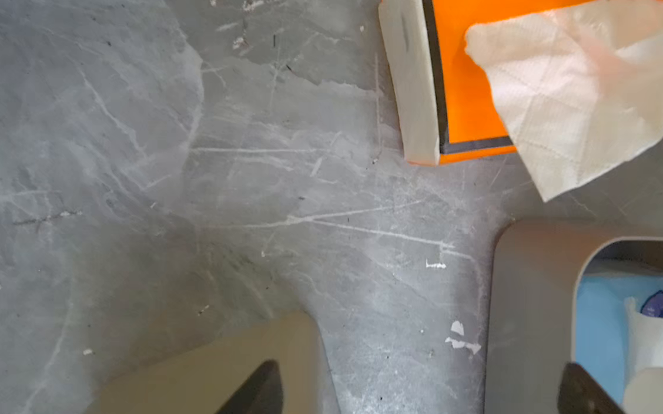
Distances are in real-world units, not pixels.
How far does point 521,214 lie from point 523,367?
0.09 meters

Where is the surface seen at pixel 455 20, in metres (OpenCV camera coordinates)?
(0.049, -0.070, 0.145)

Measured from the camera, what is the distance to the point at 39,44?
0.22m

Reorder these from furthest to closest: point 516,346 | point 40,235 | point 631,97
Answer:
point 40,235 → point 516,346 → point 631,97

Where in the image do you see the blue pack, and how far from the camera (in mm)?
(602, 326), 178 mm

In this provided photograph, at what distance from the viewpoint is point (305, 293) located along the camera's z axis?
23.5 centimetres

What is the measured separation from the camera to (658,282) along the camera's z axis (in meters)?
0.18

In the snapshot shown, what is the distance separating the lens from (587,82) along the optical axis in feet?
0.41

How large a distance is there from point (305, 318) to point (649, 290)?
182 millimetres

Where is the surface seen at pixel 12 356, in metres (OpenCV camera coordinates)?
(-0.147, 0.065, 0.233)

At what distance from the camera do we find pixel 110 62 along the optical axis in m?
0.22

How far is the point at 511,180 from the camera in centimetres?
23.3

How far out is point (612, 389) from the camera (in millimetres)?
177

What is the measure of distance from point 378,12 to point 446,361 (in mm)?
202

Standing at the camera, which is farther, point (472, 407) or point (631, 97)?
point (472, 407)

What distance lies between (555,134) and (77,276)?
232 millimetres

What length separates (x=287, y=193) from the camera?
230 mm

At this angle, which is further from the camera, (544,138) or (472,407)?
(472,407)
